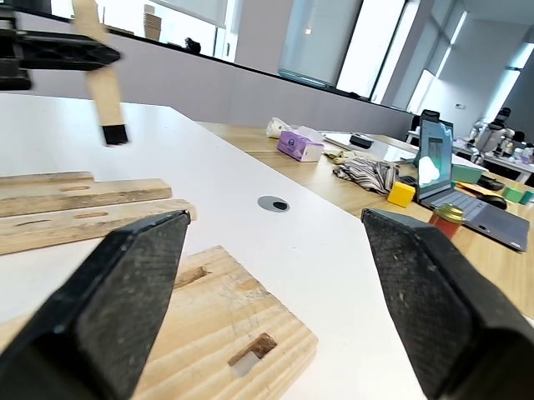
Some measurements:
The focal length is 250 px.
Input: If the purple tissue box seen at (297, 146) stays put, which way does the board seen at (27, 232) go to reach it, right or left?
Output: right
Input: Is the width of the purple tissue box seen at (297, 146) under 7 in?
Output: Yep
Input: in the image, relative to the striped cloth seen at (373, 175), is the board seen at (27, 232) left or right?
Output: left
